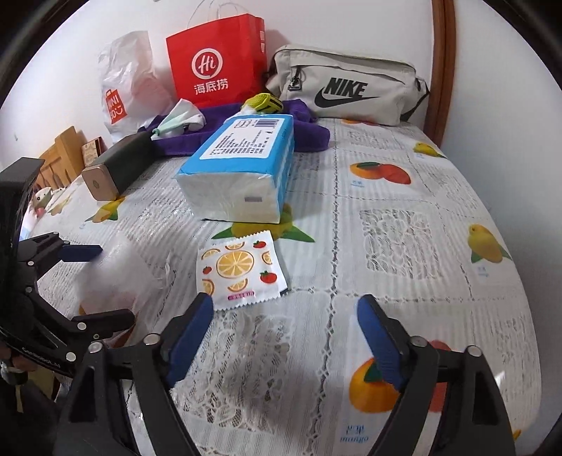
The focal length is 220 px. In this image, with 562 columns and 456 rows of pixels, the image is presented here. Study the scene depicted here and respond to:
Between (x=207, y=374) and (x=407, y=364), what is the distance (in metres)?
0.11

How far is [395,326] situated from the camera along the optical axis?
0.08 meters

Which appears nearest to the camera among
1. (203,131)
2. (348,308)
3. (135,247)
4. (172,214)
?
(348,308)

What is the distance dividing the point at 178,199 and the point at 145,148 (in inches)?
6.43

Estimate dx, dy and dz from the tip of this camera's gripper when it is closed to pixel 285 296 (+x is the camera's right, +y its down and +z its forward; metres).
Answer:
(-0.001, 0.003, 0.014)

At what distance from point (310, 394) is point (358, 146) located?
0.33 metres

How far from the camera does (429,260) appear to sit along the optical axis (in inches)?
6.17

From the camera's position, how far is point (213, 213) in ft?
0.64

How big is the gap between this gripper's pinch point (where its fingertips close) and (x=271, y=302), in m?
0.02

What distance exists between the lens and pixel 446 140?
448 mm

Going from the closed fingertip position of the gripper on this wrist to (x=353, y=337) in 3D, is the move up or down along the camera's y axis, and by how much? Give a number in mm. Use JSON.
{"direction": "down", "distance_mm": 25}

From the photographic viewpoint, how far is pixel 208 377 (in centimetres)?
10.4

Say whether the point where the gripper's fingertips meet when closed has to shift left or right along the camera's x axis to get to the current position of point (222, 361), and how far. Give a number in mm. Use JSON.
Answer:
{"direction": "left", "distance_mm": 40}

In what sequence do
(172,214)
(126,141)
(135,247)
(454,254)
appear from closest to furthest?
(454,254) → (135,247) → (172,214) → (126,141)

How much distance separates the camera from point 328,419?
0.285 feet

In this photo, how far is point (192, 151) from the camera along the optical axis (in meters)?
0.31

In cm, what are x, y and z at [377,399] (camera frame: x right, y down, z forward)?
(5.3, 9.4, 9.2)

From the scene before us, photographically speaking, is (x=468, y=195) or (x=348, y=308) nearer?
(x=348, y=308)

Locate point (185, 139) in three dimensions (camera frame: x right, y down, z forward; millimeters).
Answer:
(-161, -160, 295)

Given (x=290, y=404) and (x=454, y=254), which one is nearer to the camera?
(x=290, y=404)

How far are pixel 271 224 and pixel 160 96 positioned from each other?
1.766 ft

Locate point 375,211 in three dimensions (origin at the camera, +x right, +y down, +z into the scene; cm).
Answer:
(8.9, -2.7, 20.1)

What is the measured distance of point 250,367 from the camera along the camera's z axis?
11.0 centimetres

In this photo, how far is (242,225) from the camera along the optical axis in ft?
0.65

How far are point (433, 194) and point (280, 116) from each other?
0.721 feet

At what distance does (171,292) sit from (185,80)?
53.9cm

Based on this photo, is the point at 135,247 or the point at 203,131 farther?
the point at 203,131
